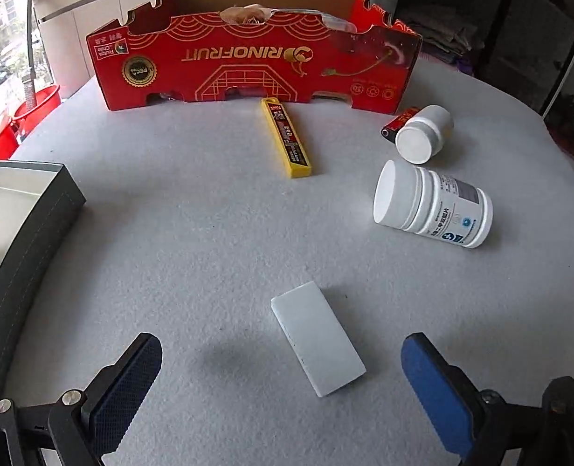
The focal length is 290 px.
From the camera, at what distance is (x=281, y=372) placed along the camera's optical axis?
0.380ft

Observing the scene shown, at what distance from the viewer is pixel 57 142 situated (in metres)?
0.203

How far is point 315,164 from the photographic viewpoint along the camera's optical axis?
0.194 m

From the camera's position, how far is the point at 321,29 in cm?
18.0

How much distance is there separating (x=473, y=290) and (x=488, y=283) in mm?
18

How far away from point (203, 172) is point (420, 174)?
134 millimetres

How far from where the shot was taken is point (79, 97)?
255 mm

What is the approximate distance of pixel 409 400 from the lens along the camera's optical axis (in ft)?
0.360

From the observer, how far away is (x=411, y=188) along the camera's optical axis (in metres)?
0.140

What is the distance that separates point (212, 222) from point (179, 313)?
0.056 m

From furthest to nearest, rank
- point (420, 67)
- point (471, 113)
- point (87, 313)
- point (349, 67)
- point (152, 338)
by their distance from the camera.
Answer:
1. point (420, 67)
2. point (471, 113)
3. point (349, 67)
4. point (87, 313)
5. point (152, 338)

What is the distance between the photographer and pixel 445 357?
0.401 ft

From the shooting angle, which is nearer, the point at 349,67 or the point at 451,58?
the point at 349,67

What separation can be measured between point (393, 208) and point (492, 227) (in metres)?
0.106

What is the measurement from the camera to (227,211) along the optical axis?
0.540 feet

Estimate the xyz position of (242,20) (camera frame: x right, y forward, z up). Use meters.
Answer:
(-0.051, 0.269, 0.253)

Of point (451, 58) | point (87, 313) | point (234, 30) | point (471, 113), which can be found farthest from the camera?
point (451, 58)

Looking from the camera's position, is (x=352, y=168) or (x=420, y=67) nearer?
(x=352, y=168)

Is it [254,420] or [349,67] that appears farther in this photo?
[349,67]

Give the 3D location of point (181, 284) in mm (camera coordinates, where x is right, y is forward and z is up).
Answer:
(-53, 136, -26)

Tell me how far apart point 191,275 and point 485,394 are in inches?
5.40

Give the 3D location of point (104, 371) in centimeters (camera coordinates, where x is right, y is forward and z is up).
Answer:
(-6.0, 7.1, -4.4)

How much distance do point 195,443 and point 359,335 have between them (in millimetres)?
91
